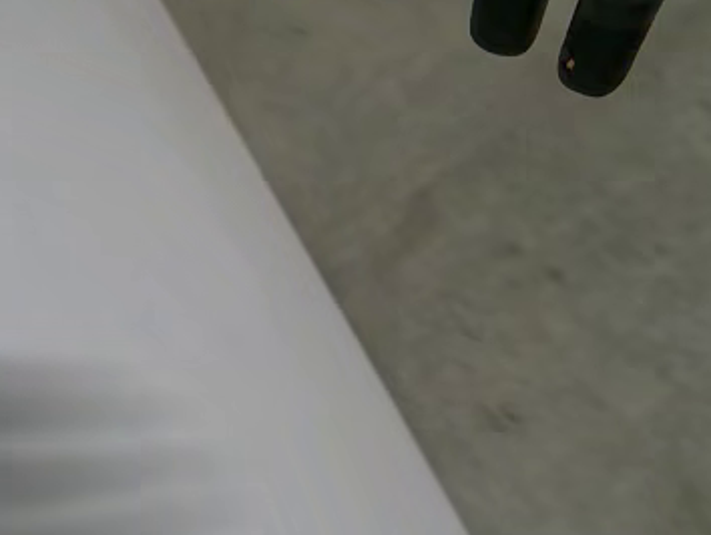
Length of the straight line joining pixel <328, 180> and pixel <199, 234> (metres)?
About 0.248 metres.
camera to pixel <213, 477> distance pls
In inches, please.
The camera is 13.7 inches from pixel <213, 477>.
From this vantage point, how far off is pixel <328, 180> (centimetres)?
That's 73.9 centimetres.
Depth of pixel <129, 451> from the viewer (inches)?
Pixel <129, 451> sits about 12.0 inches away.
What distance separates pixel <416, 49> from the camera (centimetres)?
Its depth is about 72.7 centimetres.
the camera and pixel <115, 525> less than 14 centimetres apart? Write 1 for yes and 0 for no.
0
